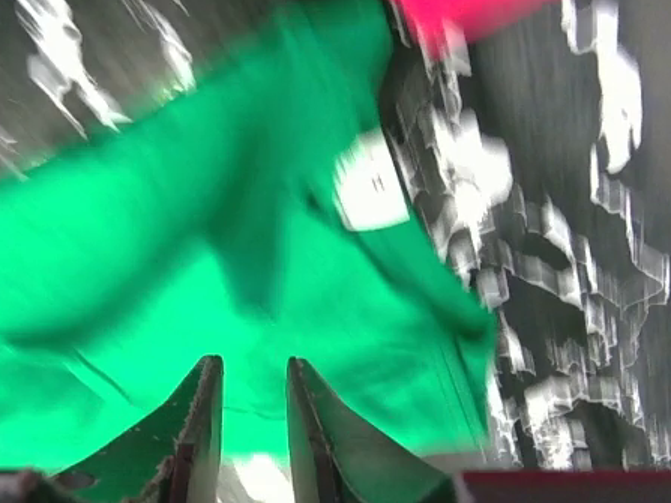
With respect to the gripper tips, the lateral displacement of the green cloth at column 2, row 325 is 13.5 cm left.
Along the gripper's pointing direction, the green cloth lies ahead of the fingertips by 10.8 cm.
